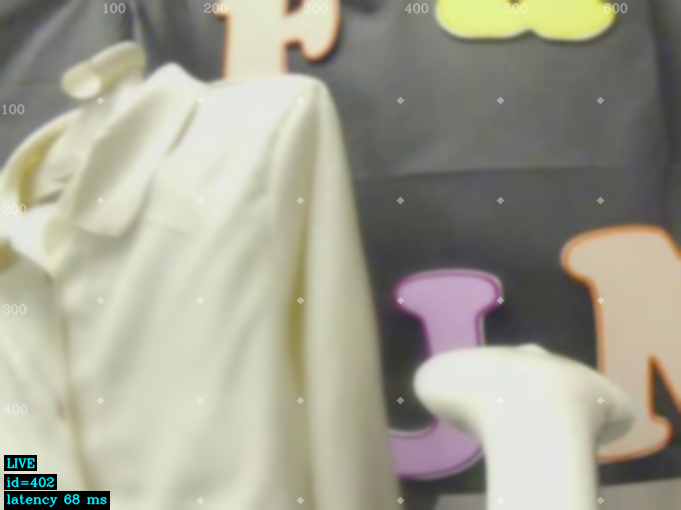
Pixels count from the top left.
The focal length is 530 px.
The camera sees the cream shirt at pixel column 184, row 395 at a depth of 28.8 centimeters.
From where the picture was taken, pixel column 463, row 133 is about 60.5 centimeters away.
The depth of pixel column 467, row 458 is 56.7 centimeters.
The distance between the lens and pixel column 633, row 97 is 54.4 centimeters.
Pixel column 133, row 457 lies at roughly 30.1 centimeters from the camera.
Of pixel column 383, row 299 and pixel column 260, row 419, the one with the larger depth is pixel column 383, row 299.
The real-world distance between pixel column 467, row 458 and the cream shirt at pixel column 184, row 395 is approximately 41.2 centimeters.
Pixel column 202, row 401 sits 28.2 centimeters from the camera.
